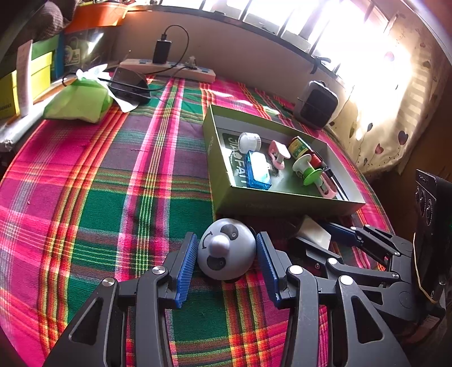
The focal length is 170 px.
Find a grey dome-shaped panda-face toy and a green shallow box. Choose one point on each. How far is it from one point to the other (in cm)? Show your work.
Grey dome-shaped panda-face toy: at (226, 249), depth ≈ 10.5 cm
Green shallow box: at (288, 198), depth ≈ 14.4 cm
Difference in the image plane ≈ 6.1 cm
Depth difference = 14.4 - 10.5 = 3.9 cm
Distance = √(difference in the image plane² + depth difference²) = √(6.1² + 3.9²) = 7.2 cm
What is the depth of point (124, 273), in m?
0.093
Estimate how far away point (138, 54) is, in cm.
38.4
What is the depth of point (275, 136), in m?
0.260
